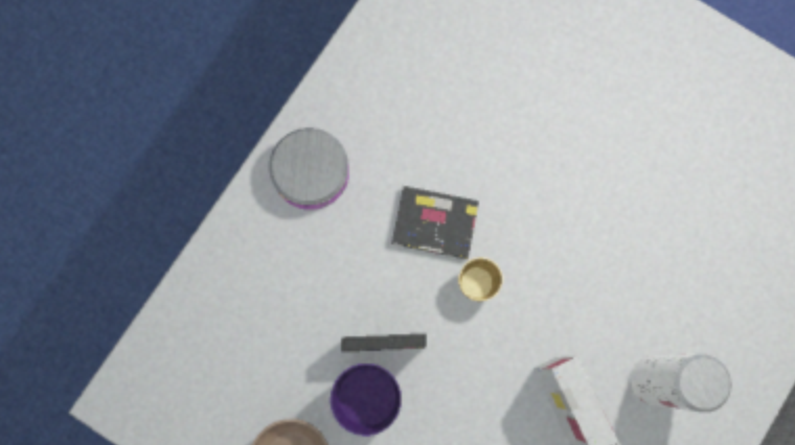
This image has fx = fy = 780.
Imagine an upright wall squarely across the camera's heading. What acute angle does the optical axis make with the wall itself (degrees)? 10
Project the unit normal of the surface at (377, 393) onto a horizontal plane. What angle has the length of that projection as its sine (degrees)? 0
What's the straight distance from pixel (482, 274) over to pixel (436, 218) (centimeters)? 8
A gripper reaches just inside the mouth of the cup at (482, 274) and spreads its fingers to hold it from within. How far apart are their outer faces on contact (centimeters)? 4
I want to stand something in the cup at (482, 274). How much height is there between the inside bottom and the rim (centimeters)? 4
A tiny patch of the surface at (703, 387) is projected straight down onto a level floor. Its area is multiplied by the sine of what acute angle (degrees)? 90
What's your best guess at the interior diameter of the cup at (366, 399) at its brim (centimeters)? 7
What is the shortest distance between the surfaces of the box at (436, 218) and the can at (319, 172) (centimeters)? 6
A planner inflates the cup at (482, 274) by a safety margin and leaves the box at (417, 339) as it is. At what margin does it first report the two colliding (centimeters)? 6
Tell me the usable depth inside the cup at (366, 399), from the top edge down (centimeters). 6
